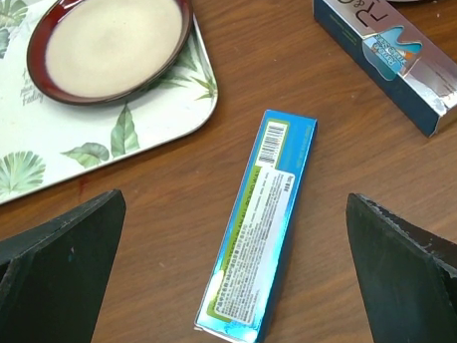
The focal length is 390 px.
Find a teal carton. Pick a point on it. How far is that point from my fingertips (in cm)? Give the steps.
Where the fingertips would meet: at (233, 202), depth ≈ 14.8 cm
Teal carton: at (260, 229), depth ≈ 30.5 cm
Forward = object depth - fingertip depth = 30.5 - 14.8 = 15.7 cm
Right of the fingertips ≈ 1.2 cm
Down from the fingertips ≈ 4.8 cm
Straight-line distance = √(forward² + right² + down²) = √(15.7² + 1.2² + 4.8²) = 16.5 cm
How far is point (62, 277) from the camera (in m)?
0.10
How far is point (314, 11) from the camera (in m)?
0.43
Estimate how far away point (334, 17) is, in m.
0.40
